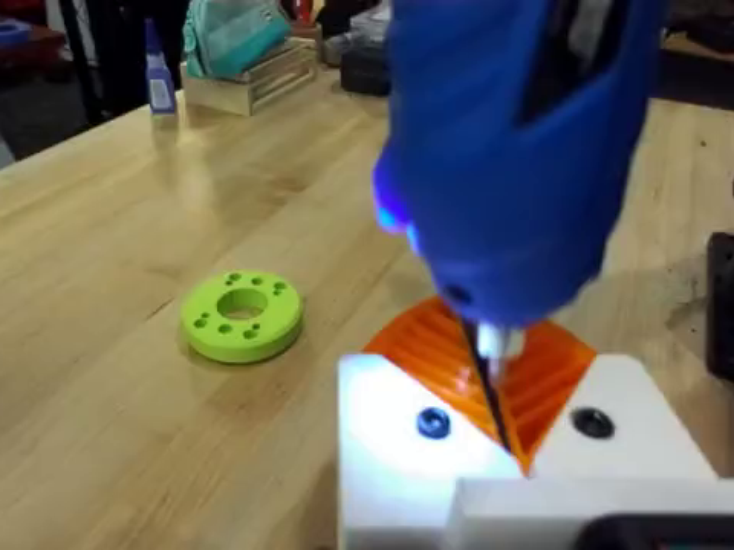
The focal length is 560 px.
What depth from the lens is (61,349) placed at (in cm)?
38.9

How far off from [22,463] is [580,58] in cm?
35.9

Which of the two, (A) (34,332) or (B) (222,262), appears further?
(B) (222,262)

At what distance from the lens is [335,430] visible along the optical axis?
0.351m

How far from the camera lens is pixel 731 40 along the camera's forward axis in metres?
1.318

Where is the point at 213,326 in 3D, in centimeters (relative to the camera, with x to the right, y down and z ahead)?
(-11.0, 3.6, 39.0)

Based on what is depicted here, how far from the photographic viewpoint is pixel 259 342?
1.245 ft

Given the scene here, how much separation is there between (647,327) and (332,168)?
14.10 inches

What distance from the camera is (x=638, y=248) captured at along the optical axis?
546mm

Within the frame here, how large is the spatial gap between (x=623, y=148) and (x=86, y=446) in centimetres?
33.8

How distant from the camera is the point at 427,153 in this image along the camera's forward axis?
96 millimetres

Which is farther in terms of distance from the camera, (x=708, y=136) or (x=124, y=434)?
(x=708, y=136)

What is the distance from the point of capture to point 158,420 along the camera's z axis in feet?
1.134

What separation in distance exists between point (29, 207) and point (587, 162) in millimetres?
585

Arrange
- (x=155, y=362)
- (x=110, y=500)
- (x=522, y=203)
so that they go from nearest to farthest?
(x=522, y=203) → (x=110, y=500) → (x=155, y=362)

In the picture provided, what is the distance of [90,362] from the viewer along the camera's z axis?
1.249 feet

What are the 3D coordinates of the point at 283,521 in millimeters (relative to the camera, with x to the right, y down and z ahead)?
(-46, 135, 300)
